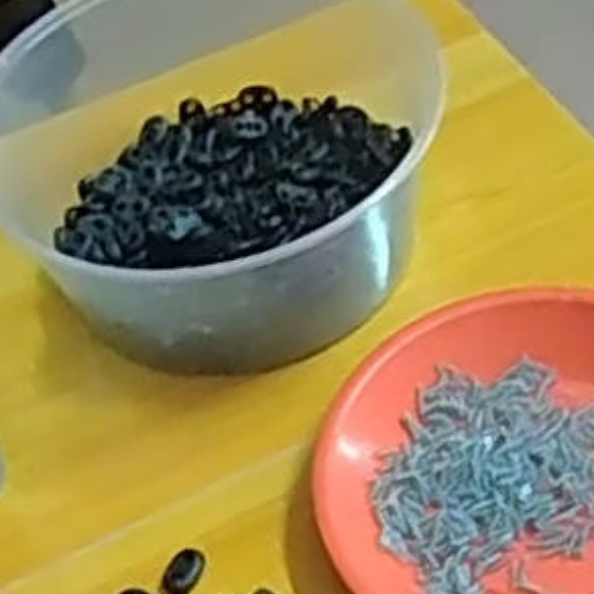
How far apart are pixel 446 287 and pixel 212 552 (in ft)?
0.596

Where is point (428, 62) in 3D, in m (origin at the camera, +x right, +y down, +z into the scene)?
(0.064, -0.115, 0.644)

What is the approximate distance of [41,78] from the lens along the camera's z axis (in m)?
1.430

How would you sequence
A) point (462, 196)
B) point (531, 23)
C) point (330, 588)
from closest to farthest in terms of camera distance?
point (330, 588) → point (462, 196) → point (531, 23)

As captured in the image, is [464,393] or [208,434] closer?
[464,393]

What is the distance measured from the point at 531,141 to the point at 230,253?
0.184 m

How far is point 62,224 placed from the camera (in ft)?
2.341

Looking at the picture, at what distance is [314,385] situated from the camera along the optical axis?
659 mm

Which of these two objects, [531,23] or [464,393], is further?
[531,23]

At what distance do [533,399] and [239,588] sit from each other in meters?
0.159

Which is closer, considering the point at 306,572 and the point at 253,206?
the point at 306,572

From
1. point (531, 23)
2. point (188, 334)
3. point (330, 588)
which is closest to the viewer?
point (330, 588)

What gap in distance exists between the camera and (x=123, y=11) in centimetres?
141.4

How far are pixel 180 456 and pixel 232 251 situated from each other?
113mm

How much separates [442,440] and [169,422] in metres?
0.157

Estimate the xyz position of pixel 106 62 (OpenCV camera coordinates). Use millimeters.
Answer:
(-201, -250, 1433)

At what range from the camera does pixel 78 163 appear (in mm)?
737

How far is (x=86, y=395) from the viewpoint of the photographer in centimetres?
68.2

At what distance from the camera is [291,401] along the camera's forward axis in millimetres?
662

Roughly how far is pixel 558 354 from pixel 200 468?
19.4 cm

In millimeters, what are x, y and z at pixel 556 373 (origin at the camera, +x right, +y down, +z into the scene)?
(121, 36, 607)

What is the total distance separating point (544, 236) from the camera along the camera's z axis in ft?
2.196

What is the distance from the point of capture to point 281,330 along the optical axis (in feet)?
2.088
